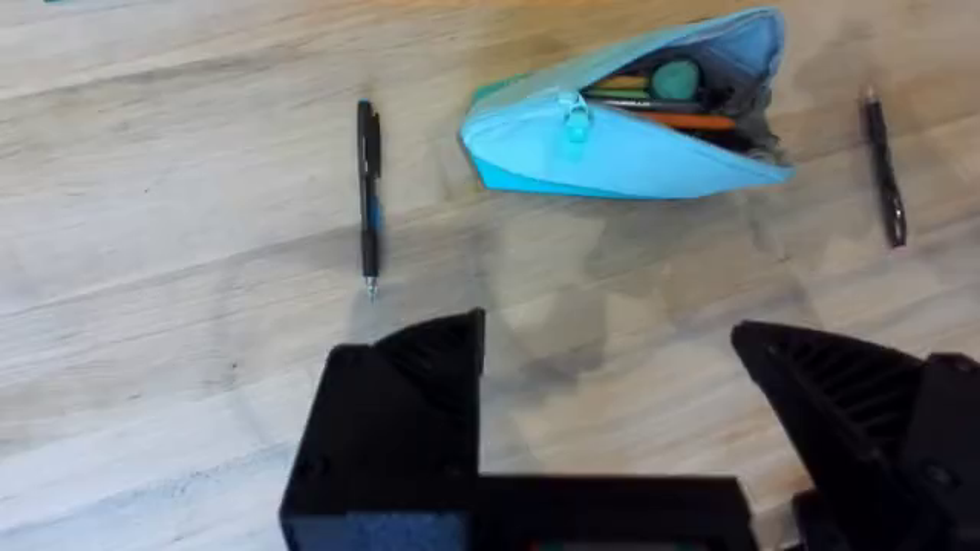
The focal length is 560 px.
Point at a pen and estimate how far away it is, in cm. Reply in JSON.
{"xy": [369, 121], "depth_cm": 40.6}
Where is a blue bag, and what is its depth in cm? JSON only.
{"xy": [553, 143], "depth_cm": 37.1}
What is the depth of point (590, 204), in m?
0.444
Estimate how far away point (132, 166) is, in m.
0.383
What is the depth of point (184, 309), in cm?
38.9
